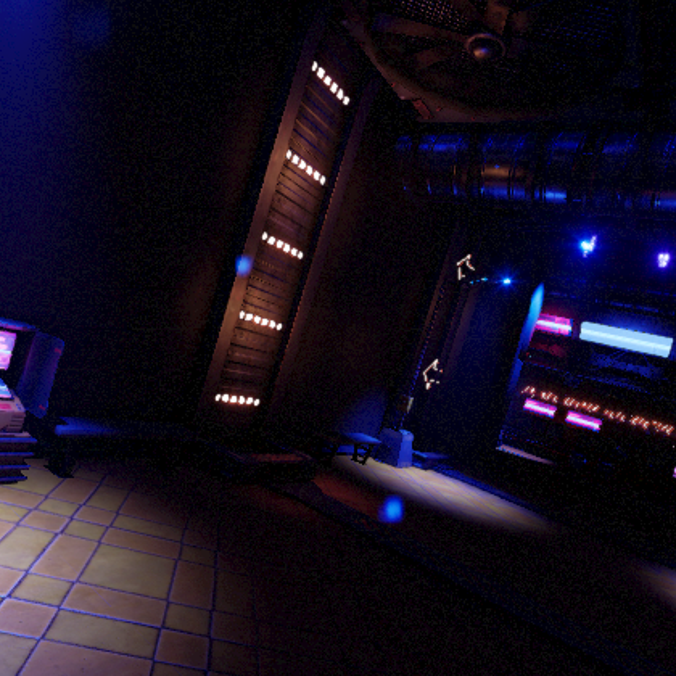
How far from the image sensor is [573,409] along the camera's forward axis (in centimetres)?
4458

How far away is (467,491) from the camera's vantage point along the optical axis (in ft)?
48.8

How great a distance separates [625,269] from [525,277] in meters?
8.05

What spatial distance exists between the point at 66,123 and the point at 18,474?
481 centimetres

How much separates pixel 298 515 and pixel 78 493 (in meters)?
3.46

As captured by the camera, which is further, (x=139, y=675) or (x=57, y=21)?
(x=57, y=21)

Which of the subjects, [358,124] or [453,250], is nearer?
[358,124]

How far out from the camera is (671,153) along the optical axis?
10483 mm

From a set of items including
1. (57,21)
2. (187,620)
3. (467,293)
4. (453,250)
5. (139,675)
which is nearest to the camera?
(139,675)

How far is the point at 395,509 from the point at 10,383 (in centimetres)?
746

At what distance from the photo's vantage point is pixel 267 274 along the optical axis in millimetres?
10818

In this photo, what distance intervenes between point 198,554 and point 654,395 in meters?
31.6

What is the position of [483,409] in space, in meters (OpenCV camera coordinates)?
(7.45, 3.78, 26.88)

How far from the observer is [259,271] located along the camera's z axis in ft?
34.8

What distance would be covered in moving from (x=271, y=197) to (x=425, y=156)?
5.05 metres

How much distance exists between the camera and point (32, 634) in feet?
12.3

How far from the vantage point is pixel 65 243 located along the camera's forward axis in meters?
7.46

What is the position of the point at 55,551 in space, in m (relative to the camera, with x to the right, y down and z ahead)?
(-2.91, 2.20, 5.00)

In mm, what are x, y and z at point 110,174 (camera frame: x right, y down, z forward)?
(-3478, -2463, 7811)

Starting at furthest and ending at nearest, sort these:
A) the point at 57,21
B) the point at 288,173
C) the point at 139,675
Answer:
the point at 288,173
the point at 57,21
the point at 139,675

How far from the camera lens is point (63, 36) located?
6915 mm

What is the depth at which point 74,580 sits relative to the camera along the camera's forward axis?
4.62 metres

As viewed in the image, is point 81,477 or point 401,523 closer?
point 81,477
